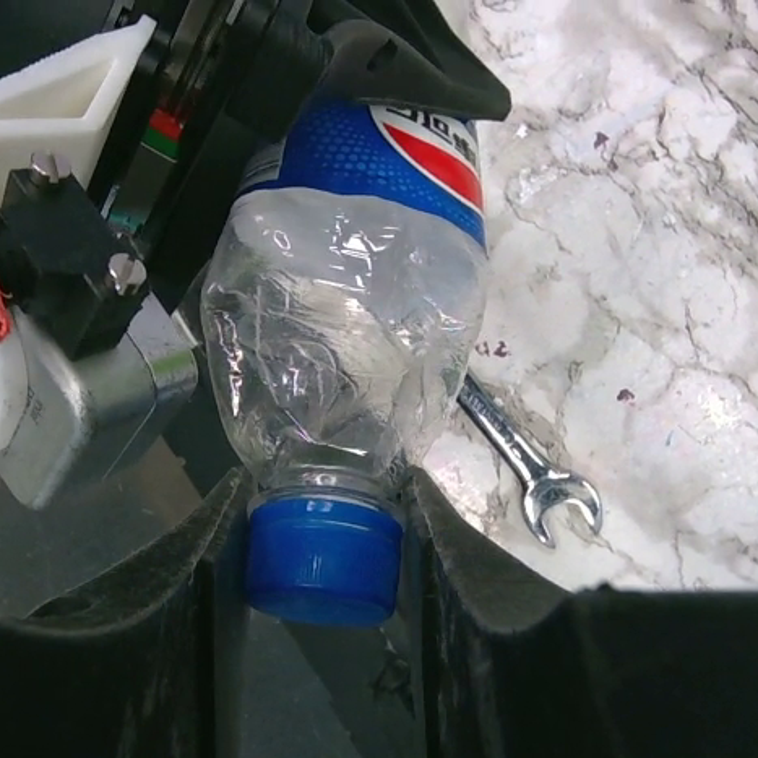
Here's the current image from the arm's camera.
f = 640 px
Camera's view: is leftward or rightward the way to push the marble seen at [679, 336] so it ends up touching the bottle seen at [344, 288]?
leftward
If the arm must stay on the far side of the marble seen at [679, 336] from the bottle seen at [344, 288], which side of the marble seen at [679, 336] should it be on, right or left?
right
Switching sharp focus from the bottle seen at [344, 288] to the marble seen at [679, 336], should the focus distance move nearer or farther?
farther
